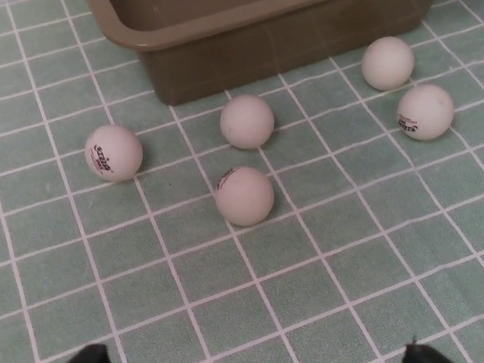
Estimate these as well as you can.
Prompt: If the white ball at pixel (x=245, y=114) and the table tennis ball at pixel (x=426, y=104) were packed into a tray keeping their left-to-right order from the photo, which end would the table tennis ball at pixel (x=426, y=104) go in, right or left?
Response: right

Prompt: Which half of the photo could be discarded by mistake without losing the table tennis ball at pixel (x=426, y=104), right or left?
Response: left

